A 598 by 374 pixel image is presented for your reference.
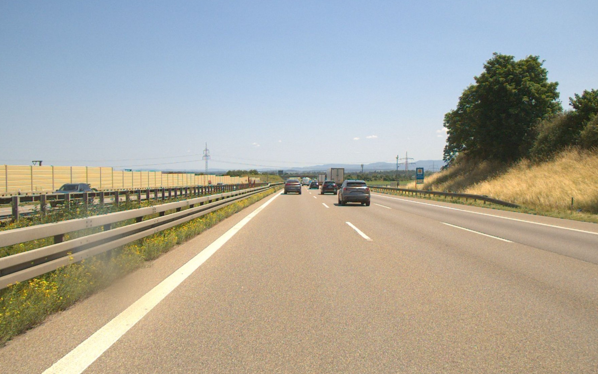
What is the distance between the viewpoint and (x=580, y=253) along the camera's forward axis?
11.8 m

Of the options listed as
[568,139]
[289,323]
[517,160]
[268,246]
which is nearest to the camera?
[289,323]

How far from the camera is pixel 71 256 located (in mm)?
7179

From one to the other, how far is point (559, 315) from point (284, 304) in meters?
3.23

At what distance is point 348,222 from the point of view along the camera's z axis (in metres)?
20.0

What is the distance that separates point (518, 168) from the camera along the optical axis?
166 ft

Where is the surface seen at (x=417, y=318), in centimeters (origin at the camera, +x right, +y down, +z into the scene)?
(132, 140, 610)

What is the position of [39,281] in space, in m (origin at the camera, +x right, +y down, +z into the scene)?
(-3.19, 1.11, 6.73)

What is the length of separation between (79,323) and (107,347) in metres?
0.97

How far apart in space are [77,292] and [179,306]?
1361 mm

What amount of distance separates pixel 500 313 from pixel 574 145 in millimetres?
44726

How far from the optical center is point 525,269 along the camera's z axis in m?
9.57

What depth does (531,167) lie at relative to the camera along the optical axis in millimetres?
47798

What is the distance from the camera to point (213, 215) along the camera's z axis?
1850 cm

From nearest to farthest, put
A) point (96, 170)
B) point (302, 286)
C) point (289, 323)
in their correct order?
point (289, 323)
point (302, 286)
point (96, 170)

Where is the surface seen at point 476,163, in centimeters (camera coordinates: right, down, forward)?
(2182, -280, 6672)

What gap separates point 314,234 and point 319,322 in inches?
372

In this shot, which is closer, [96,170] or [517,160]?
[517,160]

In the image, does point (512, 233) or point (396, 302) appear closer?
point (396, 302)

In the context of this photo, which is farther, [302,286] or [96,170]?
[96,170]

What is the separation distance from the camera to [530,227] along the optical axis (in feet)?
59.7

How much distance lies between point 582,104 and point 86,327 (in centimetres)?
4889

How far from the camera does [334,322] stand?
5.86m
